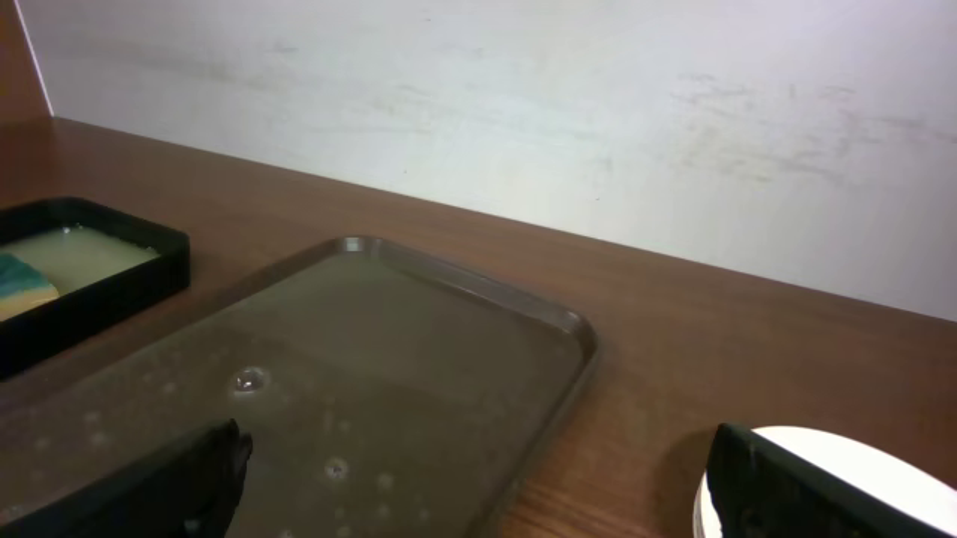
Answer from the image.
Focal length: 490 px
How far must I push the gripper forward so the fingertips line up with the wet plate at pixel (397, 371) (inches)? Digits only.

9.1

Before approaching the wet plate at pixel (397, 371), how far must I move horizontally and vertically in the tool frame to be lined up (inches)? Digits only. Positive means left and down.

2.4, 6.1

